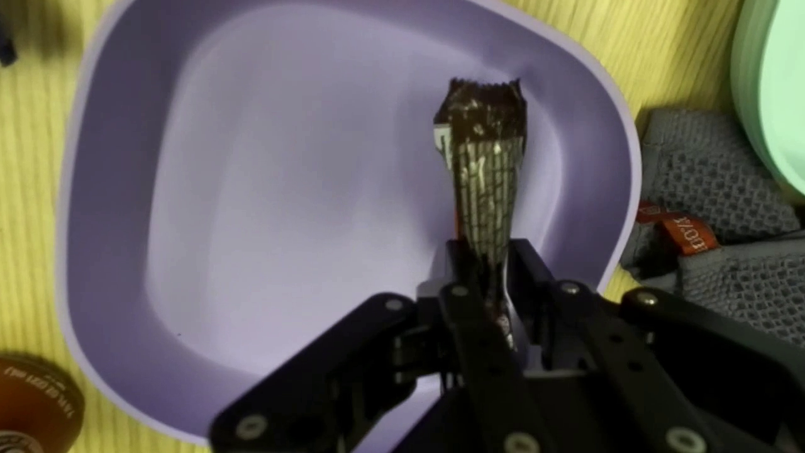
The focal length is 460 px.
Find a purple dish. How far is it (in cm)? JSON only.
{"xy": [270, 188], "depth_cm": 17.3}
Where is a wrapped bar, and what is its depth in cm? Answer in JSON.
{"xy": [485, 163], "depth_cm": 14.1}
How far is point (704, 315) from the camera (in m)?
0.11
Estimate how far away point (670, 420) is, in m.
0.07
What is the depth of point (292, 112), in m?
0.16
